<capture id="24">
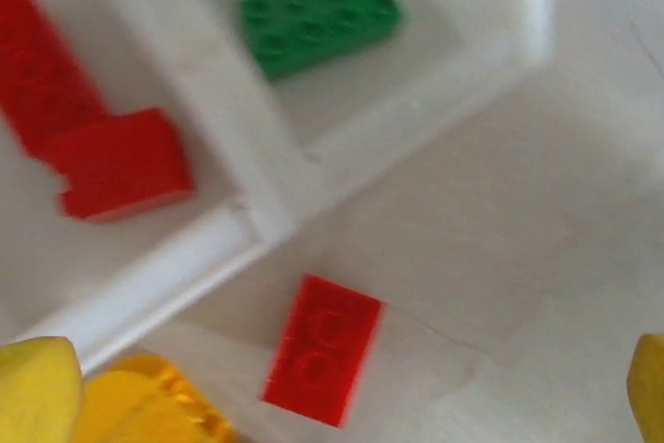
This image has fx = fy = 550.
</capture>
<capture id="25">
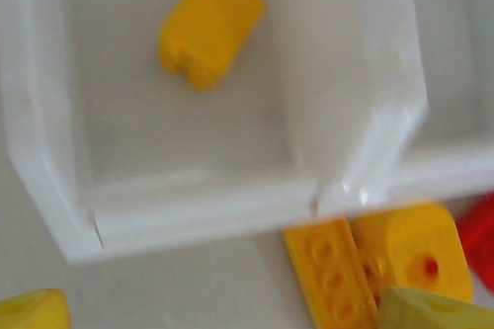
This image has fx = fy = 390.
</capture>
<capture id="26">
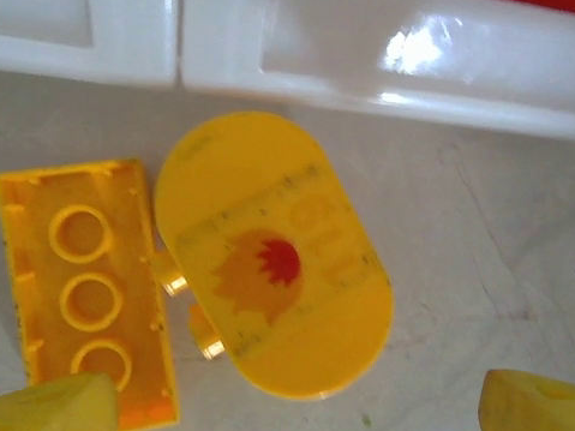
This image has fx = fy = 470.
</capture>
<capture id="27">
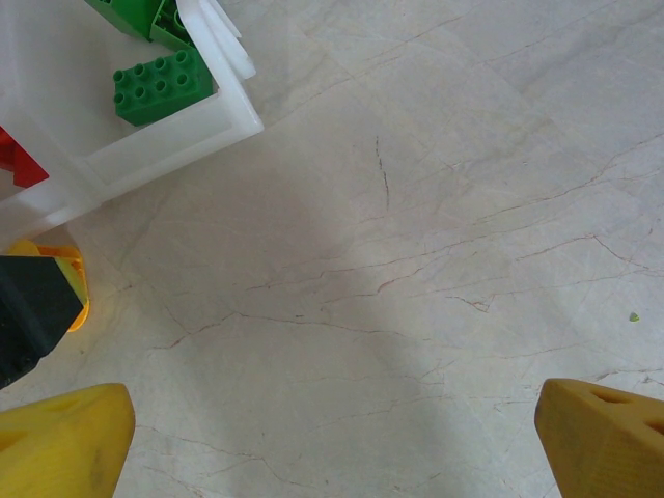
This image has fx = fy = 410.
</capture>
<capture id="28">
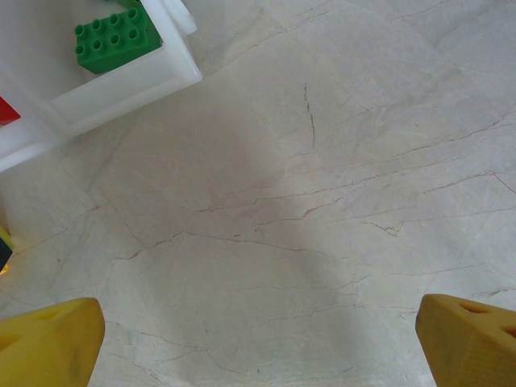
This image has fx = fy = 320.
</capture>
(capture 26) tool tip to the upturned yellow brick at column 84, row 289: 55 mm
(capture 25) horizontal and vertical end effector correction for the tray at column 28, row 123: 54 mm to the left / 35 mm up
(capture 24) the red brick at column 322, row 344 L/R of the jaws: left
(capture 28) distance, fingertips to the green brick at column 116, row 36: 237 mm
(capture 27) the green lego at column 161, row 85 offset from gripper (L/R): 110 mm to the left
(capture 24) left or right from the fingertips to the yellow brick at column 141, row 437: left
